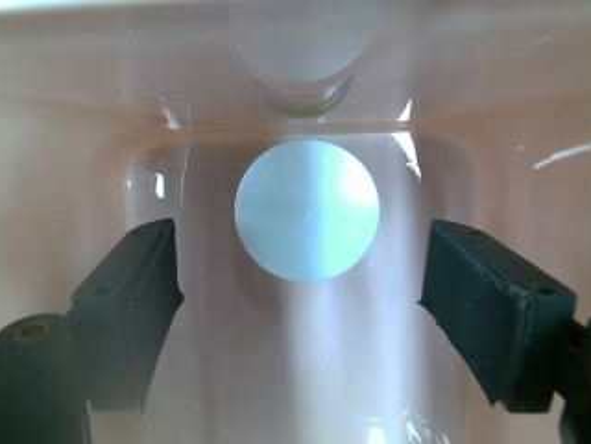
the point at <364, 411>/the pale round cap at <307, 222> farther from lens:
The point at <364, 411>
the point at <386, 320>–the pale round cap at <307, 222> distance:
86 mm
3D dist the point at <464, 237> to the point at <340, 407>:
122 mm
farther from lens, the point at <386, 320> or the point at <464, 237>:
The point at <386, 320>
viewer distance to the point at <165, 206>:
171 mm
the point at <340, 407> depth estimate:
184 mm
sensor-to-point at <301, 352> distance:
181 mm
